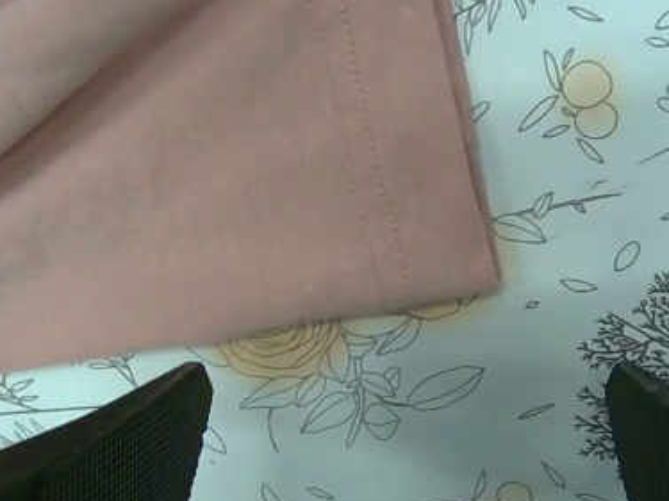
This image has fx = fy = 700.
> Is it the case that the spot at pixel (22, 482) lies farther from the camera than the spot at pixel (466, 398)? Reply YES or NO.
NO
> Distance, the spot at pixel (495, 189) to the spot at pixel (22, 482)? Round it. Answer in a sentence.
In the real scene, the spot at pixel (495, 189) and the spot at pixel (22, 482) are separated by 4 inches, point to point.
> Please tell me the depth of the spot at pixel (332, 300) as seen from the camera. Round it. Answer in a sentence.
The range from the camera to the spot at pixel (332, 300) is 7 inches.
> depth of the spot at pixel (495, 189)
Round it. Answer in a sentence.
From the lens, the spot at pixel (495, 189) is about 6 inches away.
